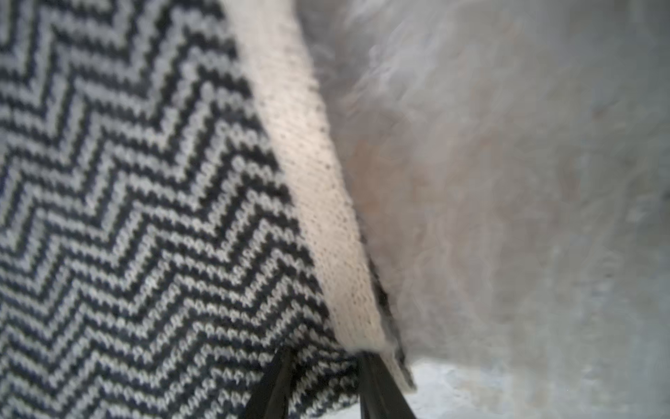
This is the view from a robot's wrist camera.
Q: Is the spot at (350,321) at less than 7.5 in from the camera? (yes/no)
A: yes
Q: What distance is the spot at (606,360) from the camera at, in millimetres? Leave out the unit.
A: 94
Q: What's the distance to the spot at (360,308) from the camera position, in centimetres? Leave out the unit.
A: 8.9
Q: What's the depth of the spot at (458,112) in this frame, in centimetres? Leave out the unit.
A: 8.2
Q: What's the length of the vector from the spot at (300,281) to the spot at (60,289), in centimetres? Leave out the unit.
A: 9.7
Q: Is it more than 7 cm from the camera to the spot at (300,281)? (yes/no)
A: yes
